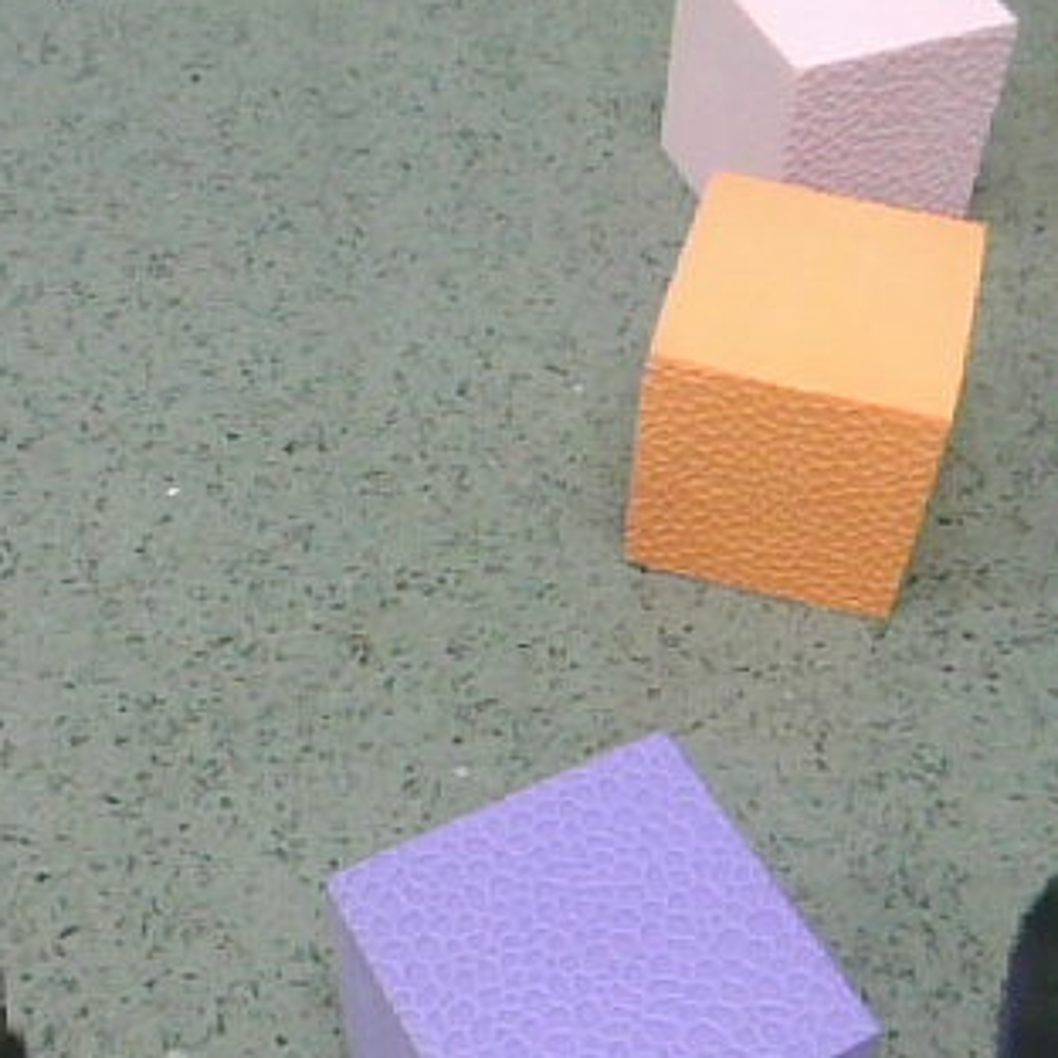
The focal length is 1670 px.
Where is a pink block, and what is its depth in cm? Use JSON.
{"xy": [842, 86], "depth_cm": 38.6}
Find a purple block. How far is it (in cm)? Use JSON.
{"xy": [608, 1042], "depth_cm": 23.2}
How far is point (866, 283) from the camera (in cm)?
33.3
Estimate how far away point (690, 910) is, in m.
0.245
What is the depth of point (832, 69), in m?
0.382
